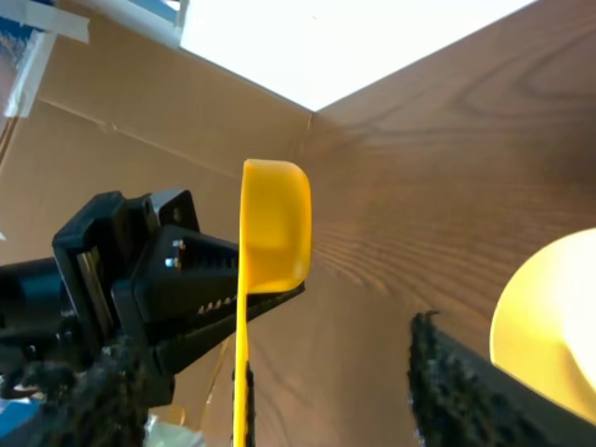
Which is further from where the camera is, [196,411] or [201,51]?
[196,411]

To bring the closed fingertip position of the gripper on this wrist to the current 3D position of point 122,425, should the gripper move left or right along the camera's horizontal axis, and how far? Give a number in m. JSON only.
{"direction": "left", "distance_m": 0.030}

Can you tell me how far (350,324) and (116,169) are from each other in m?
0.605

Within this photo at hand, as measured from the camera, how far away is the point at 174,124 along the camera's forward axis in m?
0.875

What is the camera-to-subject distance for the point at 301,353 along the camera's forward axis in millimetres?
631

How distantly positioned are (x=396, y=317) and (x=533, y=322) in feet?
0.710

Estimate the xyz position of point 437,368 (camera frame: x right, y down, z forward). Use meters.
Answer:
(0.027, 0.028, 0.080)

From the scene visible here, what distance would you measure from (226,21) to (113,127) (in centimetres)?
33.2

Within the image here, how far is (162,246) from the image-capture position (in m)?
0.195

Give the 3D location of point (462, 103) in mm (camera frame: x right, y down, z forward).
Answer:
(196, -144, 499)

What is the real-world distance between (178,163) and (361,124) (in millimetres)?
414

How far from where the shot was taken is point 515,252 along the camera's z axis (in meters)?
0.364

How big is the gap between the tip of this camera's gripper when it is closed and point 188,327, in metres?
0.097

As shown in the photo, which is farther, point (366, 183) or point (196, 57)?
point (196, 57)

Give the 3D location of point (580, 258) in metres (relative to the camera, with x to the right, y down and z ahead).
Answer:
(0.158, 0.020, 0.241)

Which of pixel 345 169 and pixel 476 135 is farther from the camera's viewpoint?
pixel 345 169

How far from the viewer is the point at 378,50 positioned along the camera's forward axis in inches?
25.28

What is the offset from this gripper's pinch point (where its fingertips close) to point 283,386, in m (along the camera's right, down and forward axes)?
(-0.015, 0.226, 0.548)

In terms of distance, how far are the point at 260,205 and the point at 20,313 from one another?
12.0 centimetres

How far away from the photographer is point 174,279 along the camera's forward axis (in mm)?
170

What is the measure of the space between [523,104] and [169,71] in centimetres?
70.7

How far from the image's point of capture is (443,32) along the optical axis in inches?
21.70

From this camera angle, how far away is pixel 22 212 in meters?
0.787

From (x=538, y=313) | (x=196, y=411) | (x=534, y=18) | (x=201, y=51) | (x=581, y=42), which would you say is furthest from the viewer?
(x=196, y=411)

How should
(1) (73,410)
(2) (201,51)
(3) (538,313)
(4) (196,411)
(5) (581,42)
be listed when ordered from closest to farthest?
(1) (73,410) → (3) (538,313) → (5) (581,42) → (2) (201,51) → (4) (196,411)

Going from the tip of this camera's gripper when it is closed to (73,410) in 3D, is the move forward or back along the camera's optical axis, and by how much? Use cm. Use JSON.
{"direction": "back", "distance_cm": 2.8}

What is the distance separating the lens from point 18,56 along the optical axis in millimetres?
756
